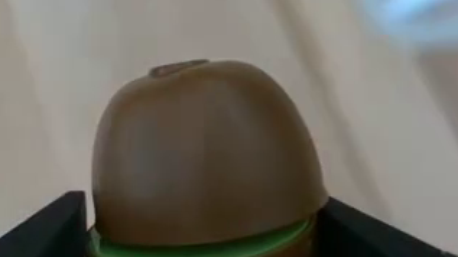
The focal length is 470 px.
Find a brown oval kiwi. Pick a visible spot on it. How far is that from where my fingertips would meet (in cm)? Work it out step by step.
Where the fingertips would meet: pixel (204, 219), depth ~ 11.0 cm
Brown oval kiwi: pixel (204, 212), depth ~ 8.9 cm
Ahead = object depth - fingertip depth = 8.9 - 11.0 = -2.1 cm
Right of the fingertips ~ -0.2 cm
Down from the fingertips ~ -0.5 cm
Straight-line distance = sqrt(ahead**2 + right**2 + down**2) = sqrt((-2.1)**2 + (-0.2)**2 + (-0.5)**2) = 2.2 cm
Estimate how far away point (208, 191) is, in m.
0.089
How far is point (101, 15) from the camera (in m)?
0.268
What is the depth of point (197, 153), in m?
0.091
